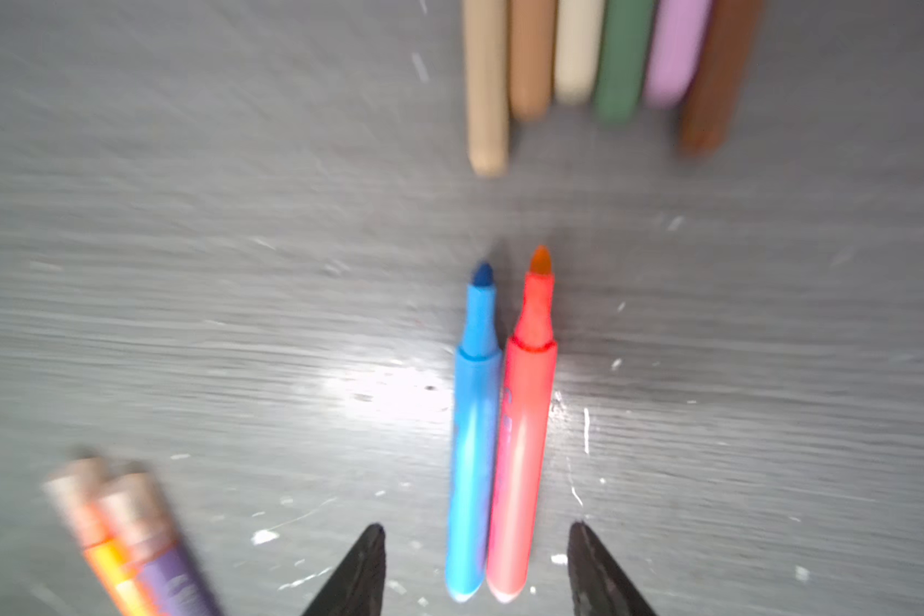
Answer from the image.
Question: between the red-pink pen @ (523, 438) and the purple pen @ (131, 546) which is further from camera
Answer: the purple pen

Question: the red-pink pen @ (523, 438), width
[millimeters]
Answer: 15 mm

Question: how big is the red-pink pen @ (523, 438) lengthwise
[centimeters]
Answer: 12.2 cm

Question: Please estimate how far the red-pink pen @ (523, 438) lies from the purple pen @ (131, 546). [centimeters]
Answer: 18.7 cm

